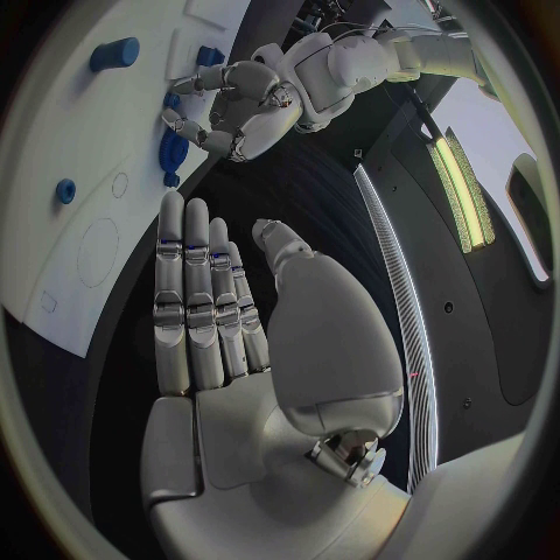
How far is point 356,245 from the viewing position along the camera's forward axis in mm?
1444

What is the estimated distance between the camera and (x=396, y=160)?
1770 mm

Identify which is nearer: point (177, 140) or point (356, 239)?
point (177, 140)

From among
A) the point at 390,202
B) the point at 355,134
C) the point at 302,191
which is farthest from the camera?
the point at 355,134

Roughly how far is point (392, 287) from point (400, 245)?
461 mm

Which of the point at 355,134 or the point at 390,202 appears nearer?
the point at 390,202

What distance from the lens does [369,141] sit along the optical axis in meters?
2.273

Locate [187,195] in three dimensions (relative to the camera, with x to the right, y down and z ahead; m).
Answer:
(-0.218, -0.166, 0.329)

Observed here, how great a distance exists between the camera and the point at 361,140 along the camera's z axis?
229.7cm

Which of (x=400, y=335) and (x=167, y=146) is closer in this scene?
(x=167, y=146)

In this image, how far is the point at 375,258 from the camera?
1.626m

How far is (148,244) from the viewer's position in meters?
0.232

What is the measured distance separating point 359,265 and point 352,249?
0.141 meters

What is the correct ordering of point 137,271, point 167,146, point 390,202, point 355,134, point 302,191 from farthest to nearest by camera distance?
point 355,134, point 390,202, point 302,191, point 137,271, point 167,146

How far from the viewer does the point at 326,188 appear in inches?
62.96

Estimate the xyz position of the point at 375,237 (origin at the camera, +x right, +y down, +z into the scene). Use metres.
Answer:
(1.396, -0.479, 1.927)

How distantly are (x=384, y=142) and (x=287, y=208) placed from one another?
2.653m

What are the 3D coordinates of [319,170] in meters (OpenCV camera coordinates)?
(0.536, -1.087, 1.736)

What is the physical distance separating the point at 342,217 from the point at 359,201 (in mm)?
1068

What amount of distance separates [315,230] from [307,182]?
537 mm

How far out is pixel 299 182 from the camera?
51.68 inches

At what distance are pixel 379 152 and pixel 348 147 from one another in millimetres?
609

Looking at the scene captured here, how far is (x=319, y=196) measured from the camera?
4.624ft
